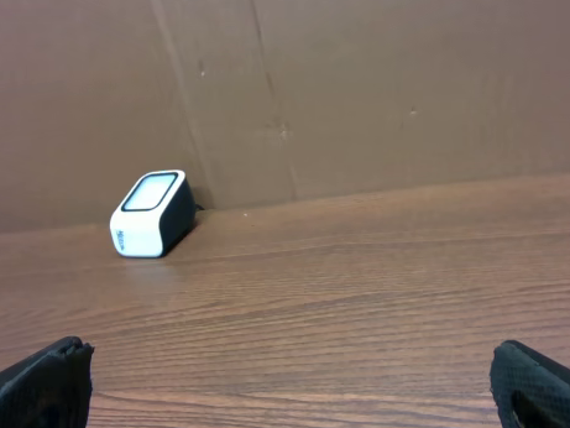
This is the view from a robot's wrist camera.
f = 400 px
point column 506, row 309 observed depth = 13.4 inches
point-to-point distance point column 221, row 295–point column 212, row 219 = 8.7 inches
point column 409, row 135 ↔ point column 22, row 303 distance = 22.9 inches
point column 260, row 11 depth estimate = 21.5 inches
point column 221, row 295 vs point column 409, row 135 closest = point column 221, row 295
depth of point column 22, row 303 = 21.5 inches
point column 212, row 219 z distance from camera = 26.0 inches
